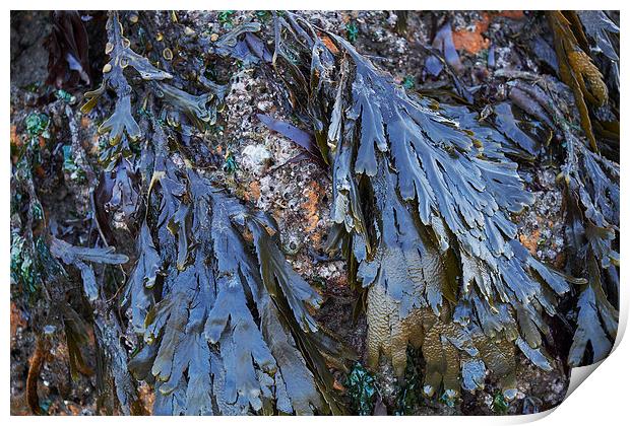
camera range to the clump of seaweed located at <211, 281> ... 69 centimetres
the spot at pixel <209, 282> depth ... 69 centimetres
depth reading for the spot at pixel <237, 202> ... 71 centimetres
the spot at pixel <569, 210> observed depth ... 74 centimetres
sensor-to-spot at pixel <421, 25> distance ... 76 centimetres
